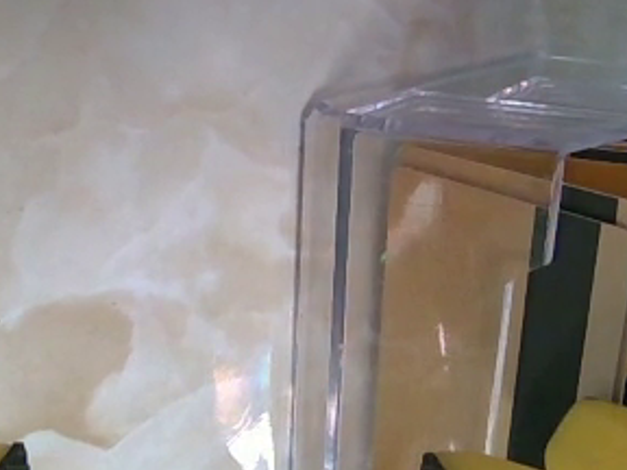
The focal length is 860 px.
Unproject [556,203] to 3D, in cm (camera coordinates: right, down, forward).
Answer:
(4.3, -0.6, 15.8)

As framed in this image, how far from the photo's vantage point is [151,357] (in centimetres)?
15.7

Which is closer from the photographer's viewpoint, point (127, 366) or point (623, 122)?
point (127, 366)

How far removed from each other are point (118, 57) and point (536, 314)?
0.292 ft

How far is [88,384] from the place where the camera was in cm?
14.7

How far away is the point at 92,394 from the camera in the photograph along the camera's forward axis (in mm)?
148

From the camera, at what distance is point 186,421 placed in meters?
0.17

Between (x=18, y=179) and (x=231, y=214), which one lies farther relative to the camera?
(x=231, y=214)

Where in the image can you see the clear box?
[332,301]

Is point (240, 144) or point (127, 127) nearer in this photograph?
point (127, 127)

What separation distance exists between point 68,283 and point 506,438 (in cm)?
9.1

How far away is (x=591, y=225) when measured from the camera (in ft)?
0.52

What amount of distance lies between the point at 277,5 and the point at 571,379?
0.09m

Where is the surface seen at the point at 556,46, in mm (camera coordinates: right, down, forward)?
(68, -53, 247)

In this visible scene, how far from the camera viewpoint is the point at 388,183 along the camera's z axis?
0.17 m

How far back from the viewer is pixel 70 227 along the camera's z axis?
135mm

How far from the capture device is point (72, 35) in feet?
0.41
